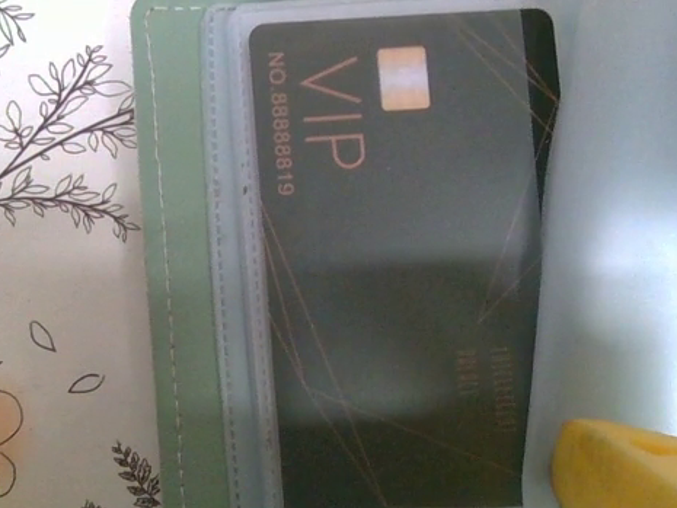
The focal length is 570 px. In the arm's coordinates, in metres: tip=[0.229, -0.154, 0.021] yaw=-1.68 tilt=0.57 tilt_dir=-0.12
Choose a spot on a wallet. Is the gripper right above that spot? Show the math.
Wallet: pixel (399, 176)
Going straight down, the gripper lands at: (274, 447)
Offset right in the picture ≈ 0.022 m
Offset up in the picture ≈ 0.045 m
Picture right, in the arm's axes = (cos(yaw), sin(yaw)) = (cos(-1.68), sin(-1.68)) = (-0.109, -0.994)
Picture up, in the arm's axes = (-sin(yaw), cos(yaw)) = (0.994, -0.109)
Move = offset right × picture right + offset up × picture up = 0.022 × (-0.109, -0.994) + 0.045 × (0.994, -0.109) = (0.042, -0.027) m
Target = tip + move = (0.229, -0.154) + (0.042, -0.027) = (0.271, -0.181) m
Length of the move = √(0.042² + (-0.027)²) = 0.050 m
Lined up (within 0.02 m)? 0.050 ≥ 0.02, so no
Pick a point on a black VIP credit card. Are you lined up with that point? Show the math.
Black VIP credit card: pixel (402, 125)
Going straight down, the gripper lands at: (274, 447)
Offset right in the picture ≈ 0.023 m
Offset up in the picture ≈ 0.054 m
Picture right, in the arm's axes = (cos(yaw), sin(yaw)) = (cos(-1.68), sin(-1.68)) = (-0.109, -0.994)
Picture up, in the arm's axes = (-sin(yaw), cos(yaw)) = (0.994, -0.109)
Move = offset right × picture right + offset up × picture up = 0.023 × (-0.109, -0.994) + 0.054 × (0.994, -0.109) = (0.051, -0.029) m
Target = tip + move = (0.229, -0.154) + (0.051, -0.029) = (0.280, -0.183) m
Length of the move = √(0.051² + (-0.029)²) = 0.059 m
Lined up (within 0.02 m)? 0.059 ≥ 0.02, so no
